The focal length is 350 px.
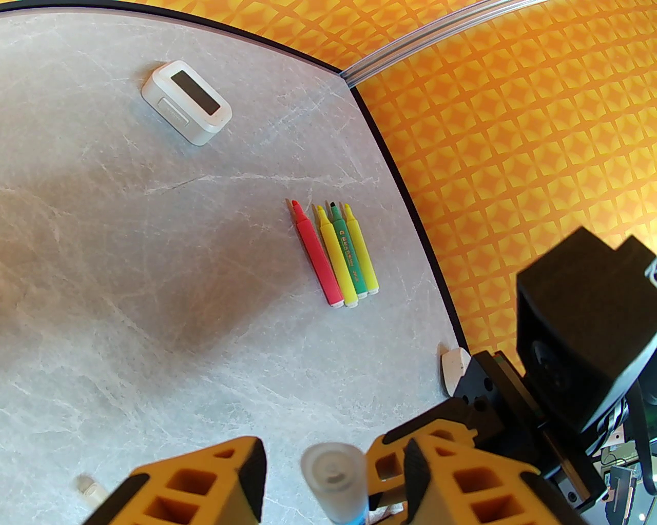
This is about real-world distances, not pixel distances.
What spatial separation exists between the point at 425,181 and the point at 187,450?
0.678 meters

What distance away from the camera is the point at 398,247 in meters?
0.561

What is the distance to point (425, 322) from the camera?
0.565m

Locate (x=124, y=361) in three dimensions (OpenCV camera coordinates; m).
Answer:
(-0.128, 0.054, 0.183)

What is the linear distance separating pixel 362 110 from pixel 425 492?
2.432ft

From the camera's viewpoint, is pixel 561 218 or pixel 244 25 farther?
pixel 561 218

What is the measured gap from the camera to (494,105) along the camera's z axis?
0.580m

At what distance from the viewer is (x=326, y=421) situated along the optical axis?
1.019 feet

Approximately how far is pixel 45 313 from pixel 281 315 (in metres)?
0.205

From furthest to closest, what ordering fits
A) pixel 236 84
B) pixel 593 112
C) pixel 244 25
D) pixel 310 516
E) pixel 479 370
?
pixel 593 112, pixel 244 25, pixel 236 84, pixel 310 516, pixel 479 370

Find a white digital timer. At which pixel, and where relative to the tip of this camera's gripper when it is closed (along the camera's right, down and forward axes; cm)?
[187,100], offset (-11.7, -19.9, 16.0)

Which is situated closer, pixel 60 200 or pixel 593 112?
pixel 60 200

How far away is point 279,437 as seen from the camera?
26.1cm

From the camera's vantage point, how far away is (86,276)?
0.581ft

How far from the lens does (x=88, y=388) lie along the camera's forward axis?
0.157 metres

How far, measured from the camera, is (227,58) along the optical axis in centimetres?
35.4

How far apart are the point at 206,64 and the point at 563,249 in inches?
15.53

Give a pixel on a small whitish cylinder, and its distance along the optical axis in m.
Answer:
[90,489], 0.130 m

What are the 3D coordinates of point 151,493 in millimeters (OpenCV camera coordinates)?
(-37, 45, 53)
